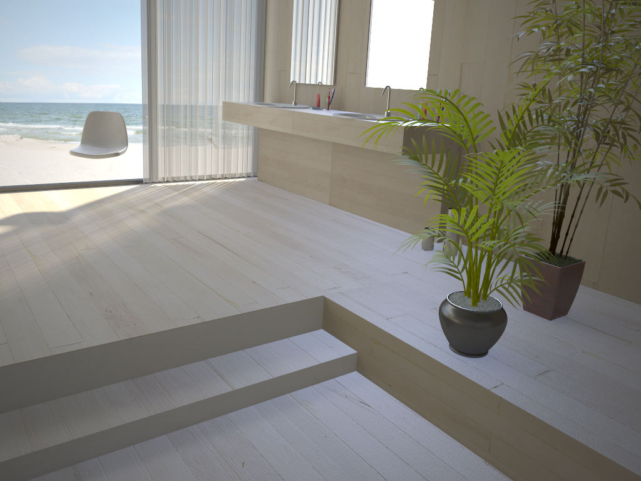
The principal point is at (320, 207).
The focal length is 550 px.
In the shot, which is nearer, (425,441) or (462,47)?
(425,441)

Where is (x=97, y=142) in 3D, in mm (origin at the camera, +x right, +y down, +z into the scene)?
(-1805, -523, 4481)

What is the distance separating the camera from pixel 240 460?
188cm

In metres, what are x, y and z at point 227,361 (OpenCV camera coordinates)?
(-0.39, 0.65, 2.34)

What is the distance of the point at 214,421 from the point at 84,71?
13.6m

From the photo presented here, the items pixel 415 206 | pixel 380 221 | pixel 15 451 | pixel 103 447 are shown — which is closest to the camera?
pixel 15 451

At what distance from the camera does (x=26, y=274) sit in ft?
8.95

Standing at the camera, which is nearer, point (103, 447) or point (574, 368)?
point (103, 447)

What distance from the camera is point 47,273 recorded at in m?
2.75

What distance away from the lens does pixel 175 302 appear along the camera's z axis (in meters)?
2.49

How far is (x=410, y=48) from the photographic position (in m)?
3.91

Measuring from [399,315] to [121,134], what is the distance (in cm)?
302

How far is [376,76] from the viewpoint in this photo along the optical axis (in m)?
4.22

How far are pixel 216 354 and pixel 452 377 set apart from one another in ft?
3.25

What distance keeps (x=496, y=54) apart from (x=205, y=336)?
236 centimetres

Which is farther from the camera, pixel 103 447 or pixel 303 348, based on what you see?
pixel 303 348

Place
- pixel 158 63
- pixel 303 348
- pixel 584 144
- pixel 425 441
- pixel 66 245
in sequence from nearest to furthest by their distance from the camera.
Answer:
pixel 425 441
pixel 303 348
pixel 584 144
pixel 66 245
pixel 158 63

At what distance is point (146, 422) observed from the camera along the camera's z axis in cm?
194

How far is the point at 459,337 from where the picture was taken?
207 centimetres

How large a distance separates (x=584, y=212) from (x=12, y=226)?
11.2 feet

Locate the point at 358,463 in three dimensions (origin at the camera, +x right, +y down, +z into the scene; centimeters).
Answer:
(13, 88, 190)

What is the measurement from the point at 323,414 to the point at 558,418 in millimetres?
857

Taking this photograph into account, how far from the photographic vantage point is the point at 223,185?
521 cm
